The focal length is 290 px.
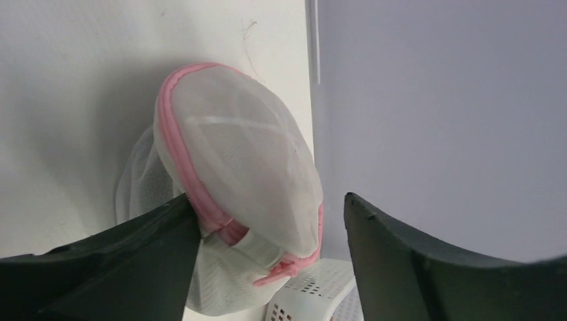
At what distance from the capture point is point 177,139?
12.2cm

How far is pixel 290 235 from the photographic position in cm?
12.6

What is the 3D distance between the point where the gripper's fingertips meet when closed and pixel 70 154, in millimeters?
128

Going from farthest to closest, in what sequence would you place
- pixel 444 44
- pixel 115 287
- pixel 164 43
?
pixel 444 44
pixel 164 43
pixel 115 287

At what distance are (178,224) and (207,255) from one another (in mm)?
29

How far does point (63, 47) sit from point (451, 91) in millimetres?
364

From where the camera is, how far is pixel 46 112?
0.159 metres

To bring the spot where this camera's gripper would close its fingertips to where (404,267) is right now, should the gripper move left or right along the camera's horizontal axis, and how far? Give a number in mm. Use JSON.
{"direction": "right", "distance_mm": 36}

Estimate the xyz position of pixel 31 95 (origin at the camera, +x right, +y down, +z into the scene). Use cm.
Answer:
(-13.3, -3.7, 15.2)

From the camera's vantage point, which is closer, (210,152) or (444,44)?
(210,152)

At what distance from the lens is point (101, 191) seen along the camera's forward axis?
0.194 m

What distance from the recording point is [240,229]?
125 mm

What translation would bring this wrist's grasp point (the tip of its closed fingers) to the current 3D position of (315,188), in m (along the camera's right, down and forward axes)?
(0.023, -0.004, 0.004)

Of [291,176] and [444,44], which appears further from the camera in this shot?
[444,44]

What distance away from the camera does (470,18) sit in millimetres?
289

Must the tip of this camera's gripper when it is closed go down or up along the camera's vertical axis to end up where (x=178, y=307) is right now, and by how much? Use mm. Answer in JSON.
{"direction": "down", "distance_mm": 40}

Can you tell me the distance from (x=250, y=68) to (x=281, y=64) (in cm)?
5.4

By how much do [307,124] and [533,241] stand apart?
32.8 centimetres

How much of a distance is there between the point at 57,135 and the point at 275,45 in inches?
8.67

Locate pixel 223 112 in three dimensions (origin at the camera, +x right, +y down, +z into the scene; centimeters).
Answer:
(-2.8, -2.5, 13.9)

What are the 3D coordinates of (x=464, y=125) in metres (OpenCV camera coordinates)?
(0.219, -0.046, 0.343)

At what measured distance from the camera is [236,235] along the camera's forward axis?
126 millimetres

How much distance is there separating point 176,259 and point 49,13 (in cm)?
14.7

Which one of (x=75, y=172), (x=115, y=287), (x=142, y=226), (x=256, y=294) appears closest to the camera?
(x=115, y=287)

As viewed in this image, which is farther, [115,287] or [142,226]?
[142,226]

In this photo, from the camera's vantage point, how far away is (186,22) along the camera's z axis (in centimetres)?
21.7

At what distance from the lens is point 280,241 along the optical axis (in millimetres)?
125
